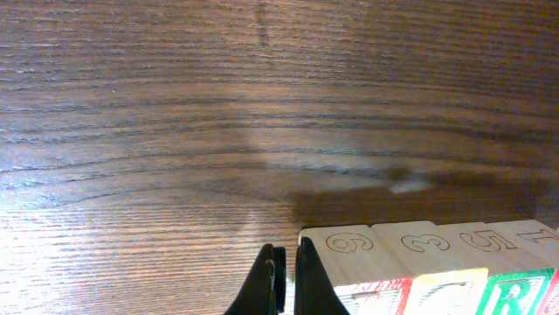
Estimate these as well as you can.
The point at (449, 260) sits 4.0 inches from the camera.
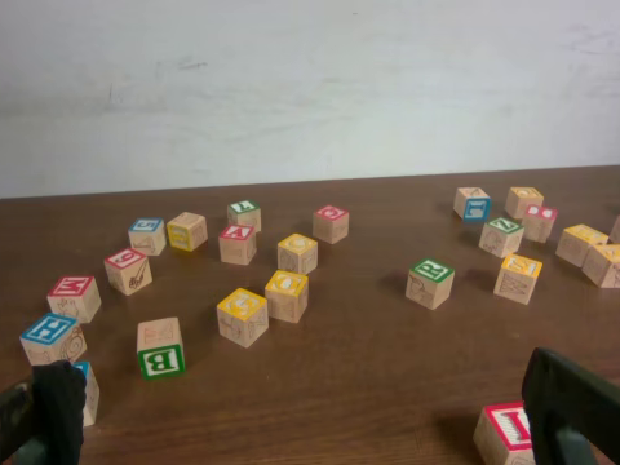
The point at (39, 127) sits 21.7 inches from the camera.
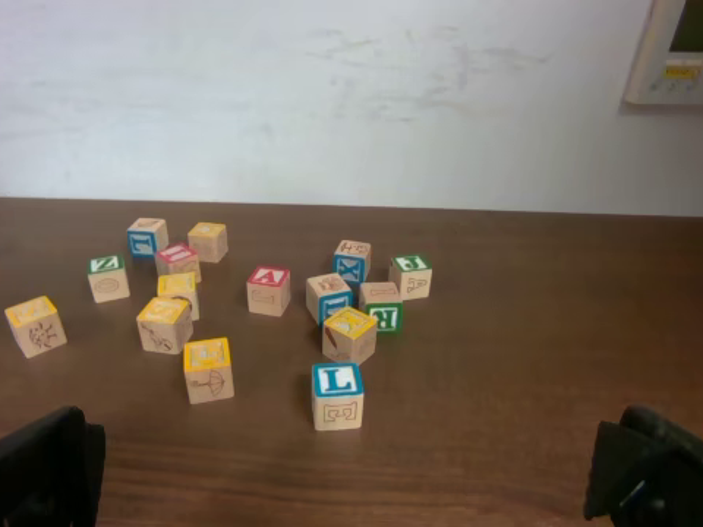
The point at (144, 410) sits 12.4 inches from the camera.
